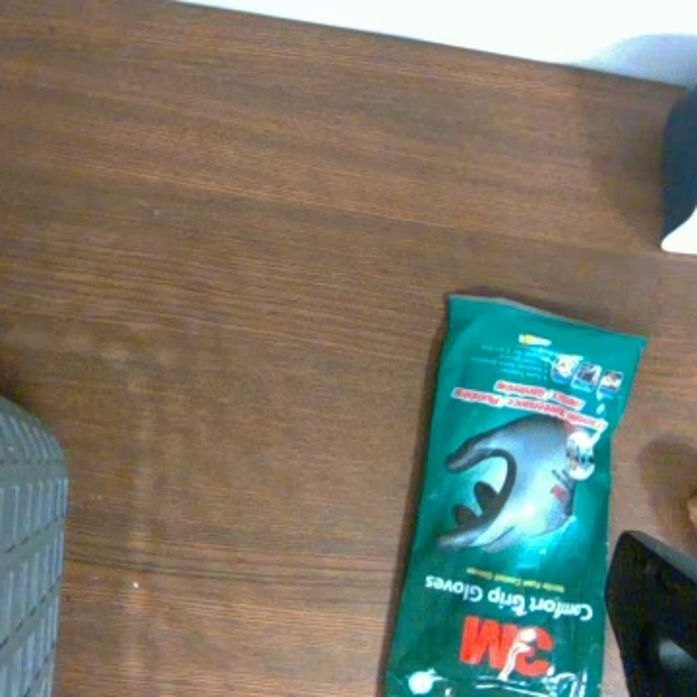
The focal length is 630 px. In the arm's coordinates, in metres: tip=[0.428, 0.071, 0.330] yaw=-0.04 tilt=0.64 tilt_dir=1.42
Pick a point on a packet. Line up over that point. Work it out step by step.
Packet: at (500, 628)
Spot straight below the gripper: (256, 489)
Error right in the image ~ 0.161 m
Error up in the image ~ -0.088 m
Image right, in the arm's axes = (cos(yaw), sin(yaw)) = (cos(-0.04), sin(-0.04)) = (0.999, -0.040)
Image up, in the arm's axes = (-sin(yaw), cos(yaw)) = (0.040, 0.999)
Move = error right * image right + error up * image up = 0.161 * (0.999, -0.040) + (-0.088) * (0.040, 0.999) = (0.157, -0.094) m
New position = tip + move = (0.428, 0.071) + (0.157, -0.094) = (0.585, -0.023) m
Distance to move = sqrt(0.157**2 + (-0.094)**2) = 0.183 m
Lined up to begin with (within 0.02 m)? 0.183 >= 0.02, so no
